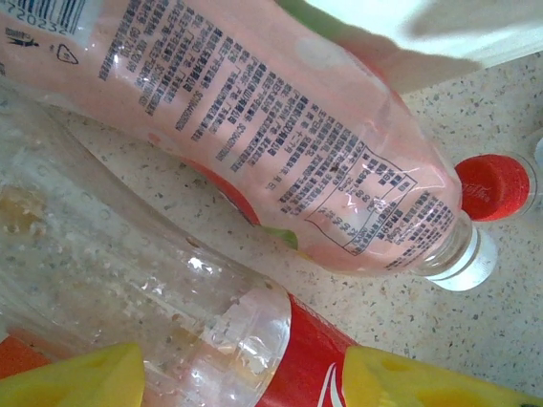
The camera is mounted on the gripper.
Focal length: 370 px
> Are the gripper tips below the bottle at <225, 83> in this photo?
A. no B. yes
B. yes
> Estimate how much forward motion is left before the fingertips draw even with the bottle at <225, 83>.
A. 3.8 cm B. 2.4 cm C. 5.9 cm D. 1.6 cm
A. 3.8 cm
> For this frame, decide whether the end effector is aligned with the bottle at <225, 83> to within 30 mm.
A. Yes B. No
B. No
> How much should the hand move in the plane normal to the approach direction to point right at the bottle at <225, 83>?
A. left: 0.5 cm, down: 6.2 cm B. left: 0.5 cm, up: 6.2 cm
B. left: 0.5 cm, up: 6.2 cm
